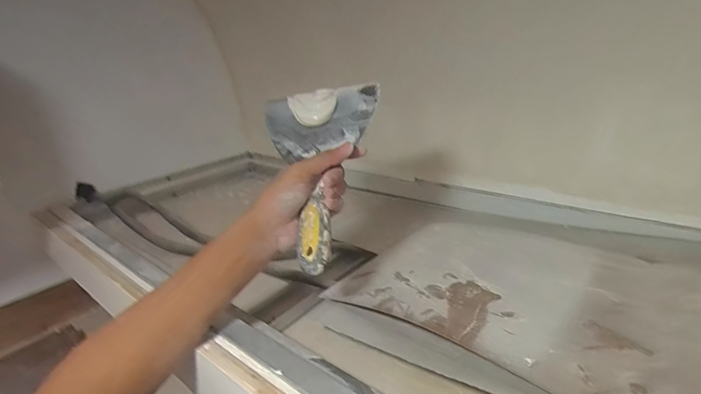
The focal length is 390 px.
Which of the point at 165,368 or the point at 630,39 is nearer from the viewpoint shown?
the point at 165,368

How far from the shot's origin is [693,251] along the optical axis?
1.660 ft

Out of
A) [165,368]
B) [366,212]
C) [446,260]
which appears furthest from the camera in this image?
[366,212]

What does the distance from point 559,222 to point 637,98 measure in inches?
8.03

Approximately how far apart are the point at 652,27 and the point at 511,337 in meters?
0.46

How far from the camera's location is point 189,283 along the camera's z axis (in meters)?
0.37

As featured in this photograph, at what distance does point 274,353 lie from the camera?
36.9 centimetres

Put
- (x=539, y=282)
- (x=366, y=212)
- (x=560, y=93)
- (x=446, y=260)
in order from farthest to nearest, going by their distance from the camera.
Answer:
(x=366, y=212) → (x=560, y=93) → (x=446, y=260) → (x=539, y=282)

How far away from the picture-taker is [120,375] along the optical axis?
33.7 cm

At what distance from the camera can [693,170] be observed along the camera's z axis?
51.6cm

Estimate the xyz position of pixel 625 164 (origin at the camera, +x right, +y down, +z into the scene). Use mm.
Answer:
(390, -47, 555)

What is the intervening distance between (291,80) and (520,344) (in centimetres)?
90.0

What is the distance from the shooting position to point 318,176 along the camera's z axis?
41.6cm

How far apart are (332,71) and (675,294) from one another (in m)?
0.96

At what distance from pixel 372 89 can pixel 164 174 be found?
56.0 cm

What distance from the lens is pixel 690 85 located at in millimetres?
508

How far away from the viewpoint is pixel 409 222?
692mm

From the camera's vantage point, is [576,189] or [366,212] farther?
[366,212]

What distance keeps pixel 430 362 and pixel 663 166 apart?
431 millimetres

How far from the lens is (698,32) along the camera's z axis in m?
0.50

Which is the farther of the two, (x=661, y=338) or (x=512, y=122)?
(x=512, y=122)

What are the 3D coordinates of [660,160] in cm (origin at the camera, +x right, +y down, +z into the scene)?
(42.2, -5.0, 53.2)

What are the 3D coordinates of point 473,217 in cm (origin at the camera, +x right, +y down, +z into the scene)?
(20.5, 3.5, 65.2)
